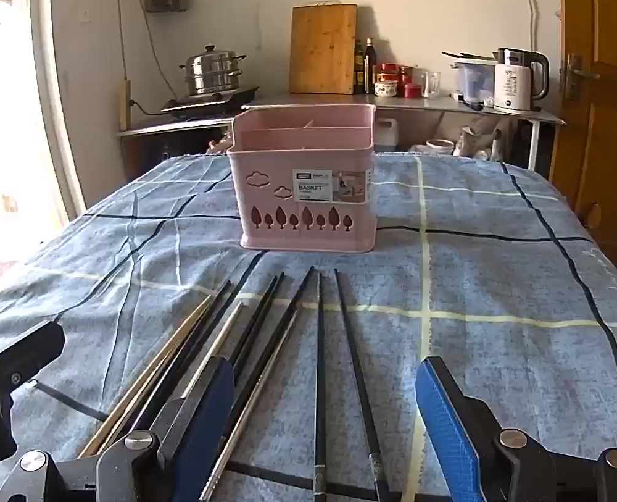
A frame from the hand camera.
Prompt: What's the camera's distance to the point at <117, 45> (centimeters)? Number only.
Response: 140.0

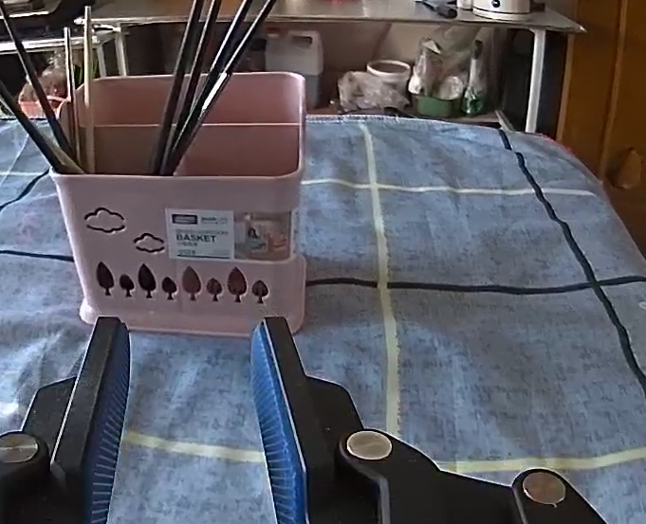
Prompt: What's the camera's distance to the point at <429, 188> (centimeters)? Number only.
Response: 53.7

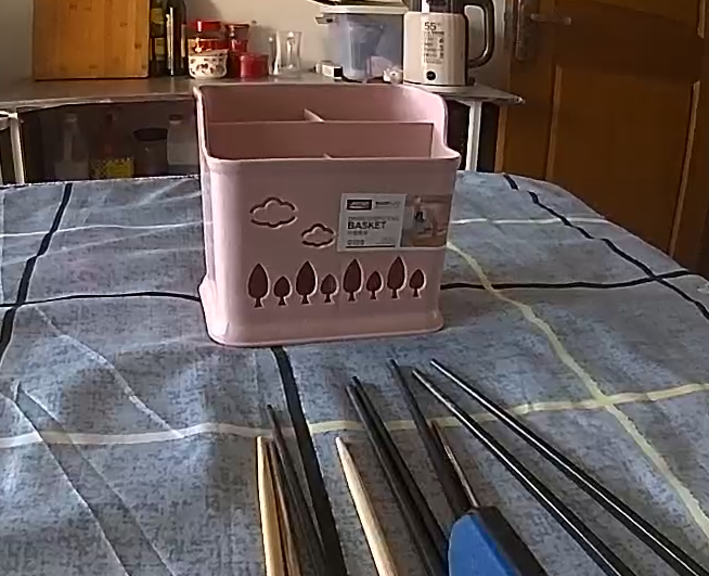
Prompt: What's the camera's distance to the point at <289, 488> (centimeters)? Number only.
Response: 26.9

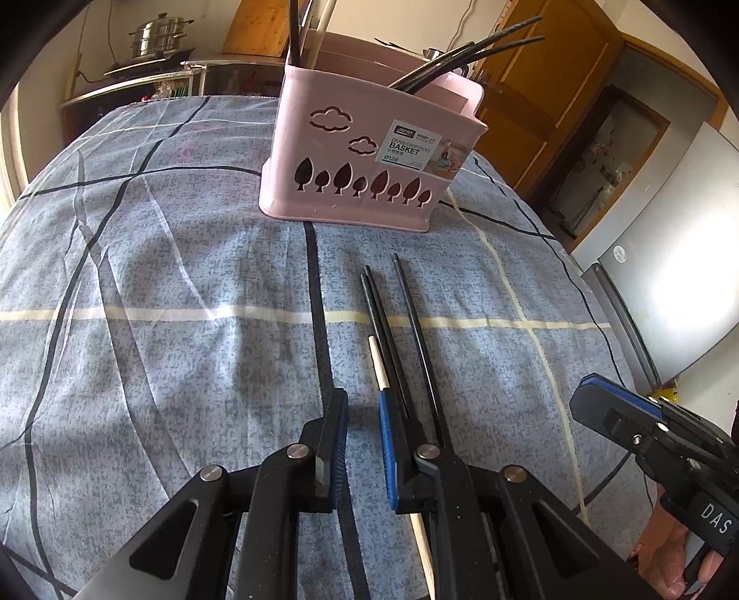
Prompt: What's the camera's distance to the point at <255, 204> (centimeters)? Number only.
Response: 19.1

